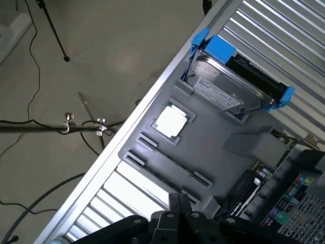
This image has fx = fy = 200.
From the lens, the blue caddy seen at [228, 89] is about 9.3 inches away.
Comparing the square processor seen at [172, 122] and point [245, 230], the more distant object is the square processor seen at [172, 122].
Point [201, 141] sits 13.6 inches from the camera.
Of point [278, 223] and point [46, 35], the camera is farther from point [46, 35].
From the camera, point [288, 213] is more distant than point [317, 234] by 2.3 inches.
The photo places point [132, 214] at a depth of 13.9 inches.
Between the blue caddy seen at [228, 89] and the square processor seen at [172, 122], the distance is 4.9 inches.
